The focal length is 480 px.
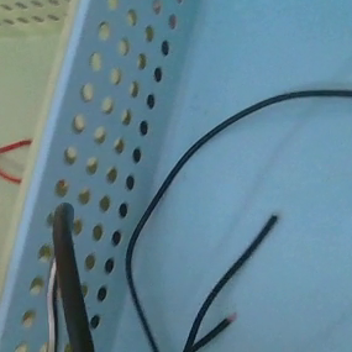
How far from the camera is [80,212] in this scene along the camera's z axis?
0.222 meters

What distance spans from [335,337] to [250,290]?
1.62 inches

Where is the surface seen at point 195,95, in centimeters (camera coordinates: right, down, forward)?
(1.0, -4.3, 27.1)

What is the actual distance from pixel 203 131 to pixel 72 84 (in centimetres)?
8.1

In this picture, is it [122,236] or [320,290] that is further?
[122,236]

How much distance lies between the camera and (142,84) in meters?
0.252

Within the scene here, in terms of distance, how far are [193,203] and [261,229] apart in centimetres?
3.8

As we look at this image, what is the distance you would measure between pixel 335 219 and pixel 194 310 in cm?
7.8

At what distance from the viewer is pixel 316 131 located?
0.775 ft

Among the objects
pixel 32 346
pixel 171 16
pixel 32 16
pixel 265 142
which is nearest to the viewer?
pixel 32 346

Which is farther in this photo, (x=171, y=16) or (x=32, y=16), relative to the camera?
(x=32, y=16)

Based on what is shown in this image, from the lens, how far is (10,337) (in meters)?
0.192

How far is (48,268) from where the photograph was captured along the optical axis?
209 mm

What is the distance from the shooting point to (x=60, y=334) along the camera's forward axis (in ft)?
0.717

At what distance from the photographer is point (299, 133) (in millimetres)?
239

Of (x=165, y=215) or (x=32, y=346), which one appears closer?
(x=32, y=346)

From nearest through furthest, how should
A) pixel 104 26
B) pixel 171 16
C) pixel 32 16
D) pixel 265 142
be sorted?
pixel 104 26
pixel 265 142
pixel 171 16
pixel 32 16

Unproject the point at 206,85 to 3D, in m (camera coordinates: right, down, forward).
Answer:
(0.016, -0.048, 0.269)

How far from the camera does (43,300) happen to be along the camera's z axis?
208 millimetres

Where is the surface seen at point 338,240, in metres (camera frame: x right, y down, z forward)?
(0.070, 0.028, 0.219)

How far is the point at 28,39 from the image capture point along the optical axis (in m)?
0.350

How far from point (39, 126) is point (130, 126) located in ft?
0.175

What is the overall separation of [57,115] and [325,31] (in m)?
0.134
